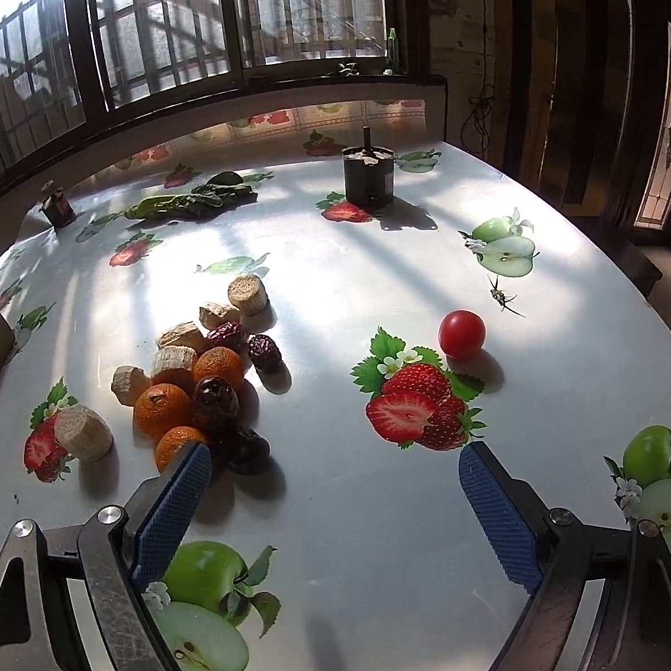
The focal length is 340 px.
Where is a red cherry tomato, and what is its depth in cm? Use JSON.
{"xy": [462, 333], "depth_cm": 19.5}
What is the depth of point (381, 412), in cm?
18.9
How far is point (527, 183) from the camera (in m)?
1.04
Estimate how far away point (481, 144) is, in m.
1.14
